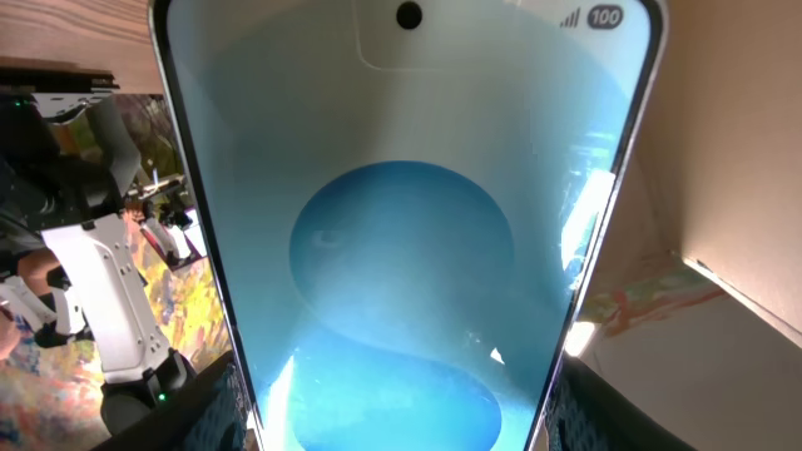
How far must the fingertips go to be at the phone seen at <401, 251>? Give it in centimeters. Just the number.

3.7

